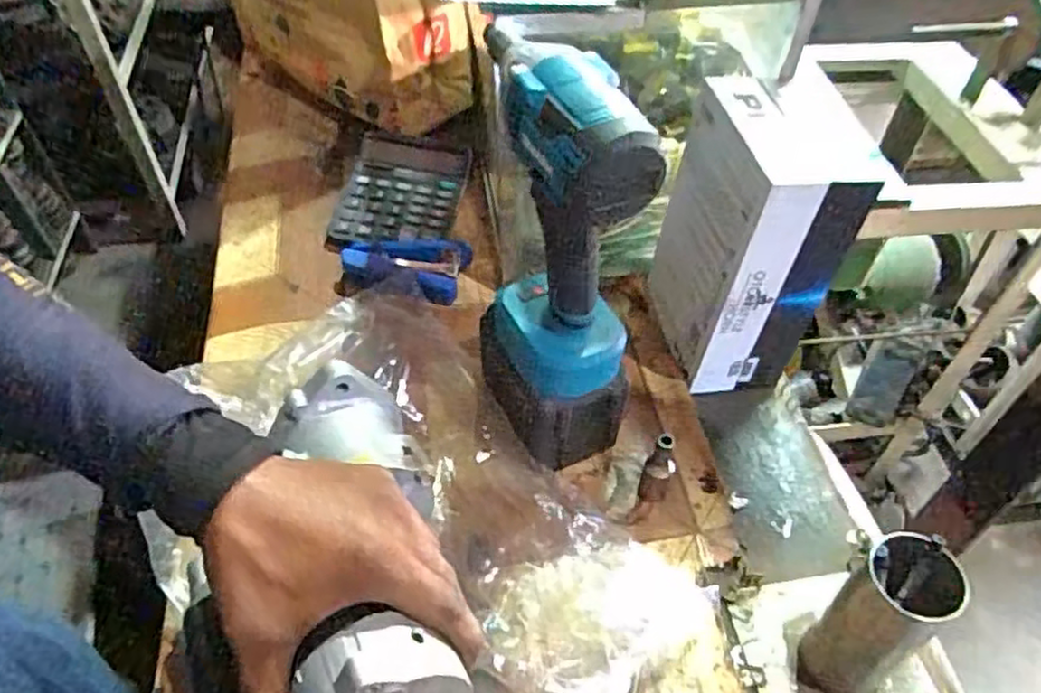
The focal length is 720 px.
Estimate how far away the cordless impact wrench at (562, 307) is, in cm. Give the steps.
Edges: (568, 43), (559, 468)
Physical size across the view ≈ 27.6 cm
Apparent size = √((568 − 559)² + (468 − 43)²) = 425 px
Distance = focal length × physical size / apparent size = 720 × 27.6 / 425 = 46.8 cm
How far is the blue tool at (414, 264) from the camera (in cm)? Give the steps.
Edges: (339, 256), (472, 260)
Physical size across the view ≈ 12.5 cm
Apparent size = √((472 − 339)² + (260 − 256)²) = 133 px
Distance = focal length × physical size / apparent size = 720 × 12.5 / 133 = 67.7 cm
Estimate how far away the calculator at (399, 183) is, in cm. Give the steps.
Edges: (339, 191), (464, 191)
Physical size across the view ≈ 12.7 cm
Apparent size = 464 − 339 = 125 px
Distance = focal length × physical size / apparent size = 720 × 12.7 / 125 = 73.2 cm
